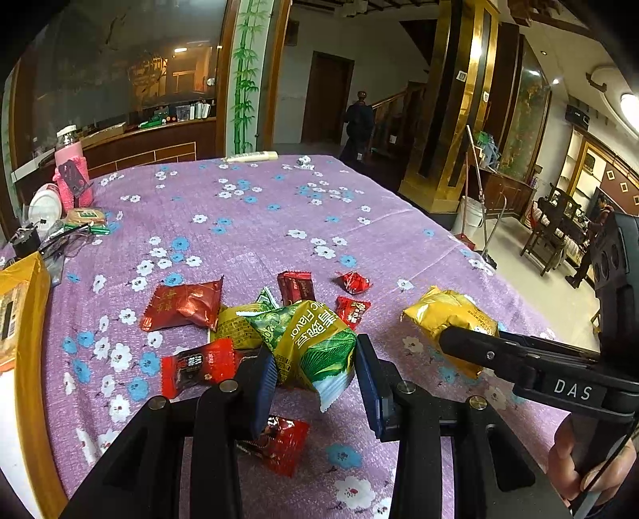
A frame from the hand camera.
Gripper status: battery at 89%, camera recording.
The green-and-yellow packet near (316, 343) and point (322, 290): which one is nearer to the camera?
=> The green-and-yellow packet near (316, 343).
Point (233, 169) is how far from the camera? Report lengths in centimetres. Round it.
=> Around 49 cm.
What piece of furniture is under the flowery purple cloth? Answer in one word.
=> Table
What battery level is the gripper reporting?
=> 89%
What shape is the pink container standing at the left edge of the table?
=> Tall and roughly cylindrical
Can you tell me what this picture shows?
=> A black gripper reaches toward a pile of colourful snack packets on a table with a purple floral cloth, in a large room with a person in dark clothes in the background.
